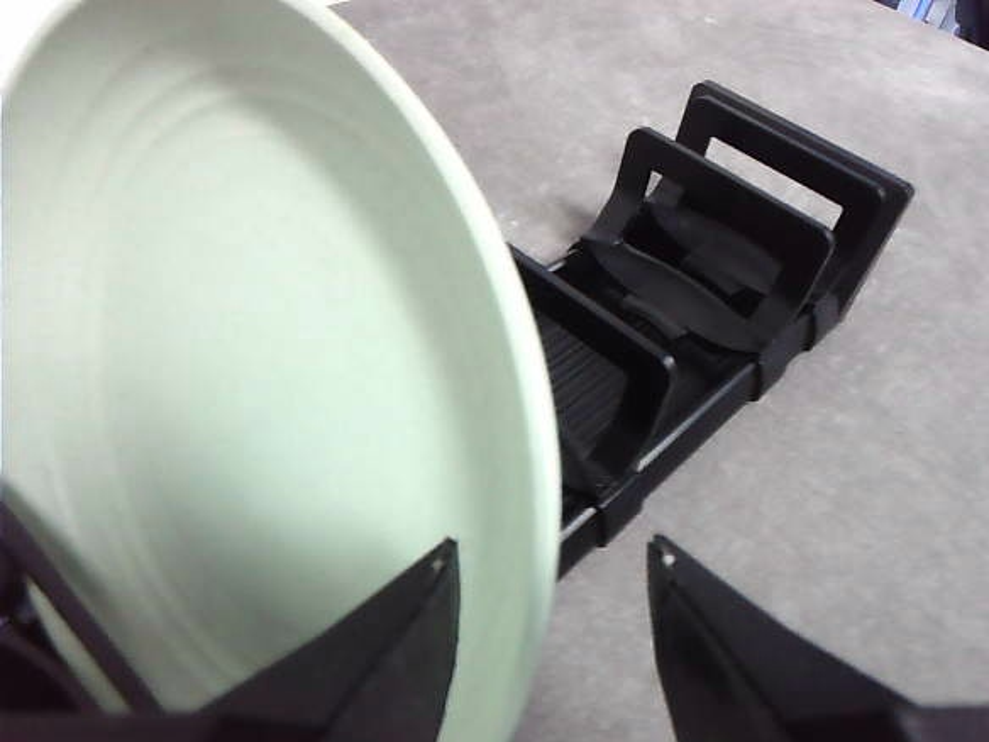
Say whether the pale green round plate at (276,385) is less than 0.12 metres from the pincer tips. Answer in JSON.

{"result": true}

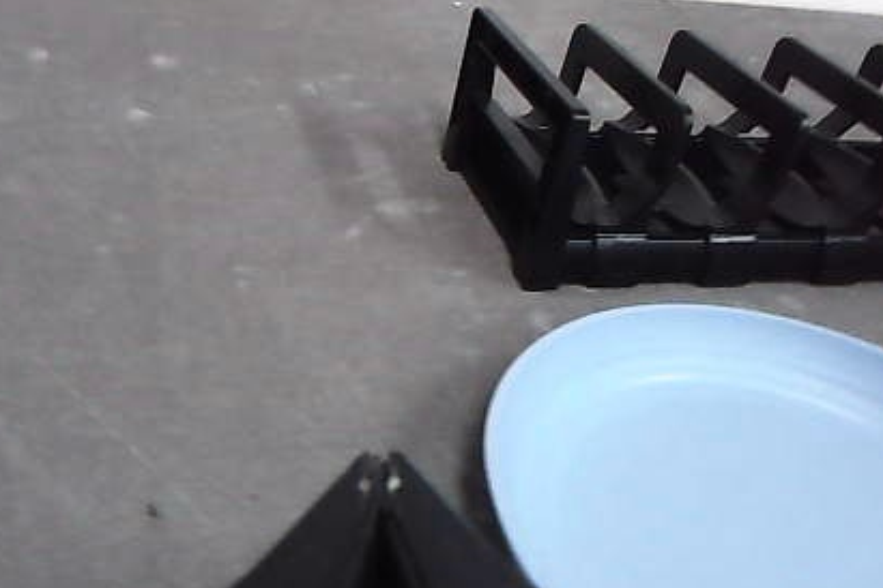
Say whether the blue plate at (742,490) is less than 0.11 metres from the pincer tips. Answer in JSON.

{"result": false}

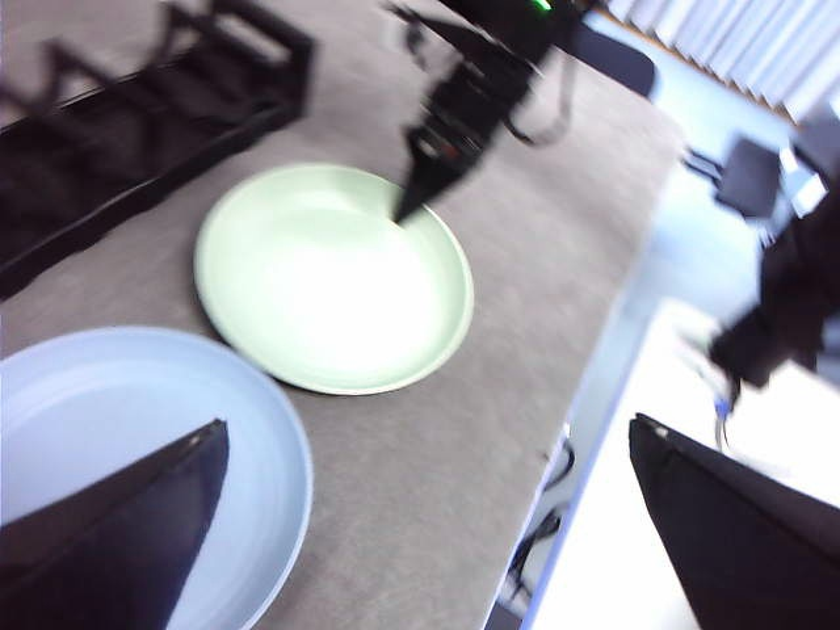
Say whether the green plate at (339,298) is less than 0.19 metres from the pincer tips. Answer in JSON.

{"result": false}

